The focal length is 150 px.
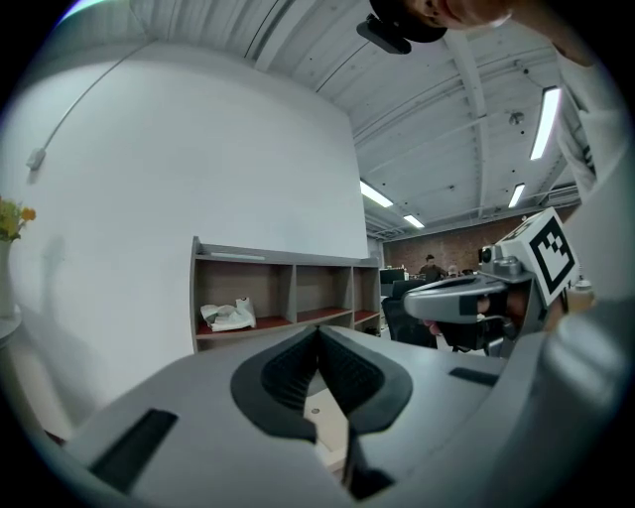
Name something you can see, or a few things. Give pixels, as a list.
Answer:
- folder (327, 422)

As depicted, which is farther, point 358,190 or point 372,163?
point 372,163

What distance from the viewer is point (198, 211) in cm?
45.1

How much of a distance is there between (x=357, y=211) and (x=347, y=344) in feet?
3.402

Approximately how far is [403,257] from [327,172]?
16.365 feet

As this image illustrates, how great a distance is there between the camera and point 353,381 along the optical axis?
0.210 ft

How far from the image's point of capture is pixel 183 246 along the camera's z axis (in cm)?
41.0

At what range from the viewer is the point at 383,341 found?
0.232 ft

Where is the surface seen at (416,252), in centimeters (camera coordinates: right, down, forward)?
(338.9, -1.9, 462.6)

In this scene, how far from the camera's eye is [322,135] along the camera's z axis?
3.039ft

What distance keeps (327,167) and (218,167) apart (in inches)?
25.70

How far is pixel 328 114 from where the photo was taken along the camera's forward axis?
103.7 centimetres

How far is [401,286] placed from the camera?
1250 millimetres

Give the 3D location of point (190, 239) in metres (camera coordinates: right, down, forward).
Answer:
(-0.441, -0.047, 0.429)

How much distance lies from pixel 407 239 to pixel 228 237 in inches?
223.22

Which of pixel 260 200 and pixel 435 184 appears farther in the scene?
pixel 435 184

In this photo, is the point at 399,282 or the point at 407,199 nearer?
the point at 399,282

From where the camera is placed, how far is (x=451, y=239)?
12.532 ft
